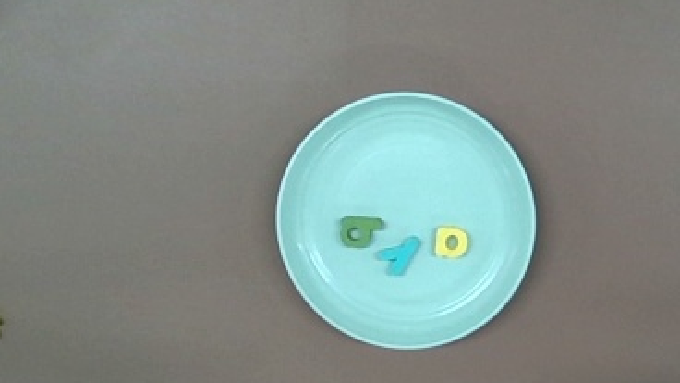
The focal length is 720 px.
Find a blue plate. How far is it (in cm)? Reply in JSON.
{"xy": [403, 213], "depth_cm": 56.8}
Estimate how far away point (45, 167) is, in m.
0.577
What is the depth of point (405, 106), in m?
0.545
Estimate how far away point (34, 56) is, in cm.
56.2
